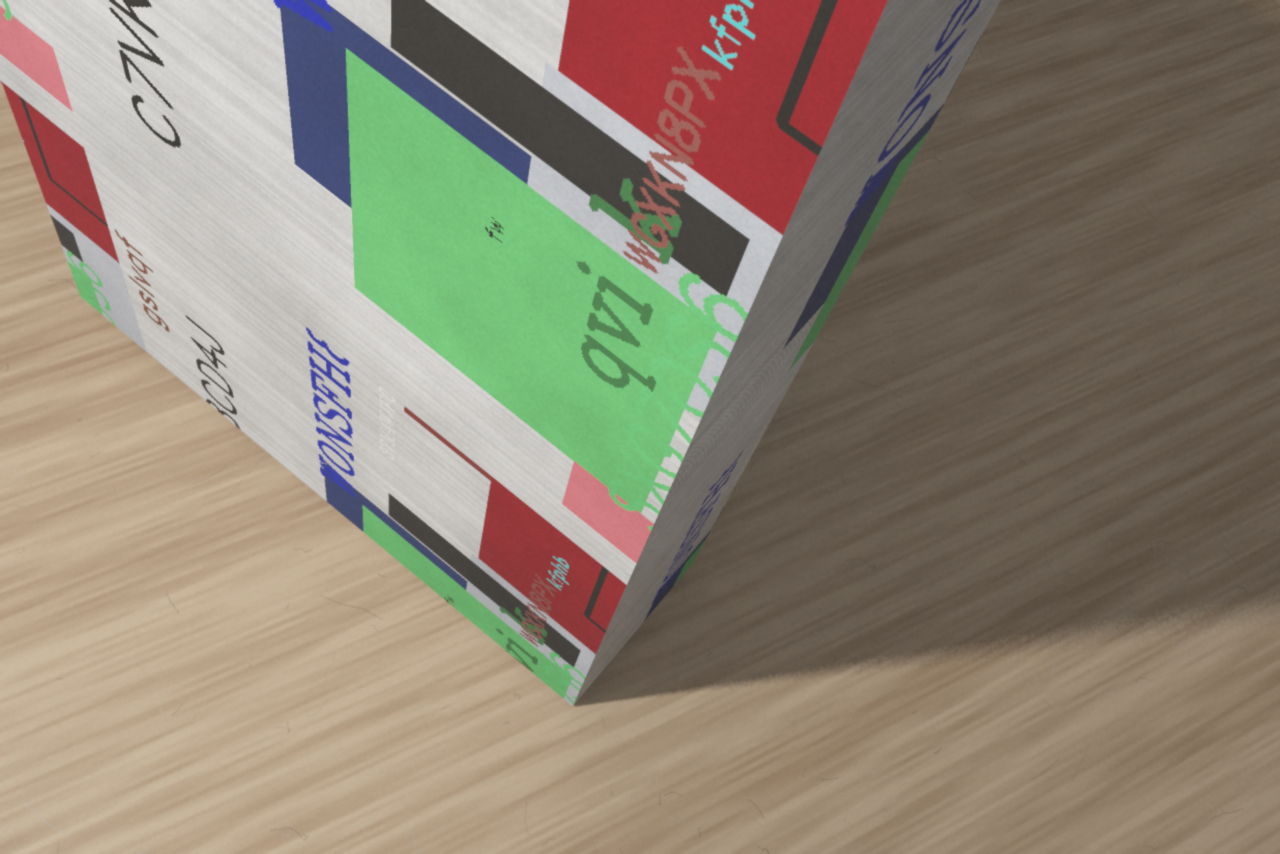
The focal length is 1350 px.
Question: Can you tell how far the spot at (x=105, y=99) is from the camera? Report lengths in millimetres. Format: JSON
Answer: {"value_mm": 293}

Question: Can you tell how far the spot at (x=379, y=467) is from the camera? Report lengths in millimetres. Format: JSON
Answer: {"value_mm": 344}

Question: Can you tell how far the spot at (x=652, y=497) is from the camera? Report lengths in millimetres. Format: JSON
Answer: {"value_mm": 257}

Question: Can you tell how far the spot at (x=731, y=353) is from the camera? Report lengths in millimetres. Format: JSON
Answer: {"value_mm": 207}

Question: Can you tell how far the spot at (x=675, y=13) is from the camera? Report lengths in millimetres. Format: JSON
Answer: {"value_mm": 163}

